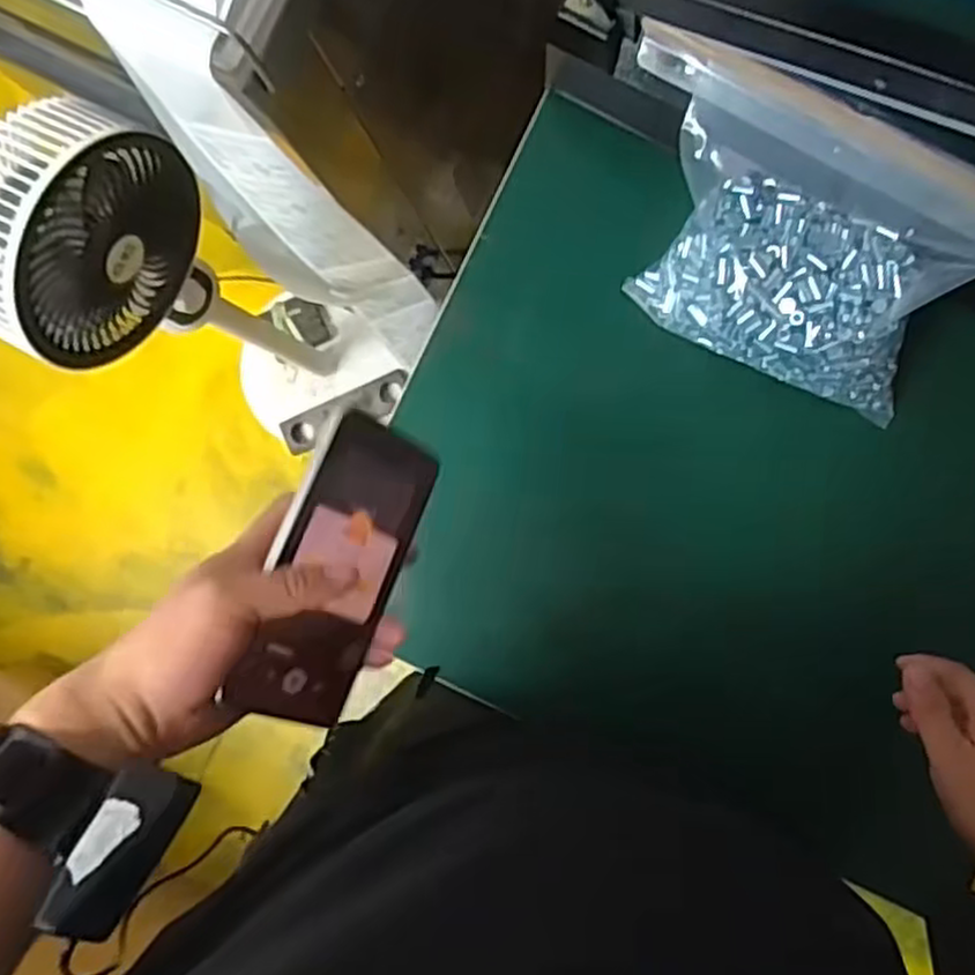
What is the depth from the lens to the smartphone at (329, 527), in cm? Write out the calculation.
Edge pixels: (391, 427), (271, 717)
Physical span parallel to the image plane ≈ 16.6 cm
Apparent span = √((391 − 271)² + (717 − 427)²) = 314 px
Focal length ≈ 830 px
Distance from the camera = focal length × physical span ÷ apparent span = 830 × 16.6 ÷ 314 = 43.9 cm
